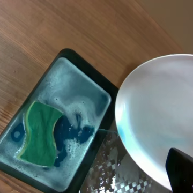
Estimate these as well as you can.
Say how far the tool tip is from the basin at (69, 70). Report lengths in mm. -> I'd put it at 327 mm.
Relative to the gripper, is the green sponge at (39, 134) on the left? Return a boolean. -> true
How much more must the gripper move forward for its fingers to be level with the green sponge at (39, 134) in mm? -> Still 212 mm.
